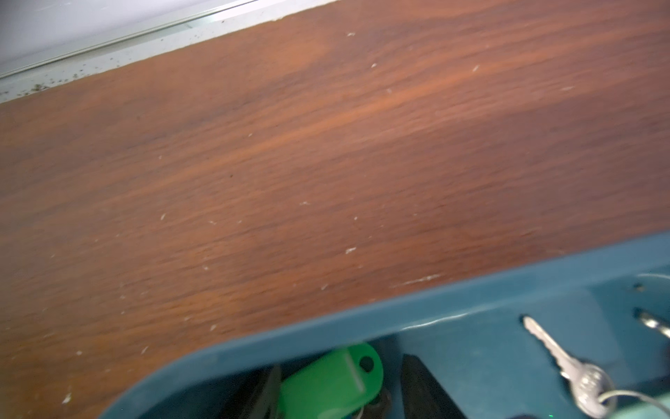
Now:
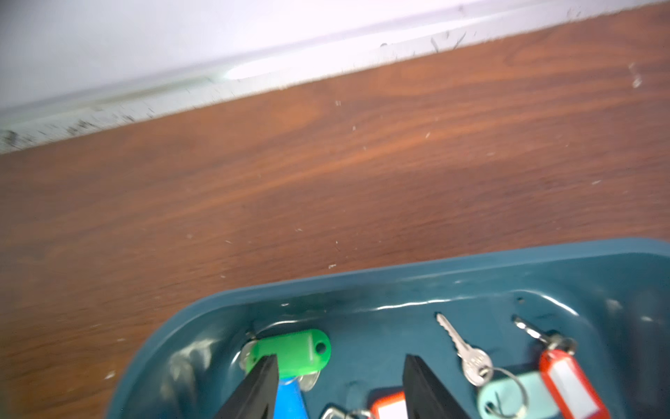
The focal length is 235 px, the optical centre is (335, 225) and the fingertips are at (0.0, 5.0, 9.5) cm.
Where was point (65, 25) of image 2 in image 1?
out of view
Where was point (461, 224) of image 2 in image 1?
[529, 187]
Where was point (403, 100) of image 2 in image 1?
[438, 24]
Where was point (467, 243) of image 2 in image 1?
[540, 213]
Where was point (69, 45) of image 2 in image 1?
out of view
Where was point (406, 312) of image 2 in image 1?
[477, 320]
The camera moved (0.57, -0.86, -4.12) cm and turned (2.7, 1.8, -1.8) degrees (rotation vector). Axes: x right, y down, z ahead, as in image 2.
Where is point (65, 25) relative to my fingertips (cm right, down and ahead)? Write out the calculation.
In image 1: out of view, so can't triangulate
Depth ≈ 15.9 cm
Right of the camera ≈ -18.1 cm
Down from the camera ≈ -12.7 cm
Offset = (right, down, depth) - fingertips = (-18.1, -12.7, 15.9) - (0.0, 5.0, 9.5) = (-18.1, -17.7, 6.4) cm
Between the fingers? no
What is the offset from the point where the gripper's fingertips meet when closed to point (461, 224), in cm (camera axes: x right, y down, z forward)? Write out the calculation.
In image 1: (529, 187)
Lens distortion: small
Without the rotation = (529, 187) rotated by (-2.7, -1.8, 1.8) degrees = (517, 205)
Parallax in x = 517 - 461 = 56 px
Pixels from centre = 517 - 335 = 182 px
Depth = (focal length · move right - pixels from centre · move ahead) / parallax = (235 · 0.57 - 182 · (-4.12)) / 56 = (133.95 - (-749.84)) / 56 = 883.79 / 56 = 15.8 cm
Right of the camera = (x - centre x) · depth / focal length = (461 - 335) · 15.8 / 235 = 8.5 cm
Down from the camera = (y - centre y) · depth / focal length = (224 - 225) · 15.8 / 235 = -0.1 cm
Offset = (right, down, depth) - fingertips = (8.5, -0.1, 15.8) - (0.0, 5.0, 9.5) = (8.5, -5.1, 6.3) cm
Between the fingers? no
